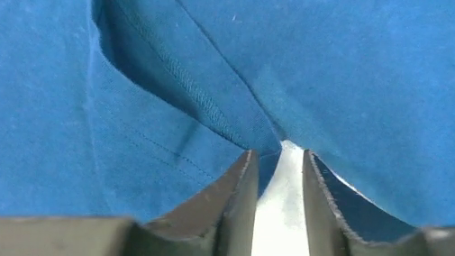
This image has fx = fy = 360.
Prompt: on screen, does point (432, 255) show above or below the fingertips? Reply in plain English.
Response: In the photo, point (432, 255) is below the fingertips.

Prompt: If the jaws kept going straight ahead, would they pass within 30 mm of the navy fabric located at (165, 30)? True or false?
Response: False.

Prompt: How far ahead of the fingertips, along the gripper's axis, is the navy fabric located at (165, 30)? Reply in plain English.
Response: Looks like 55 mm.

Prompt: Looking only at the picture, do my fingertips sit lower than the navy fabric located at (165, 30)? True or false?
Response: True.

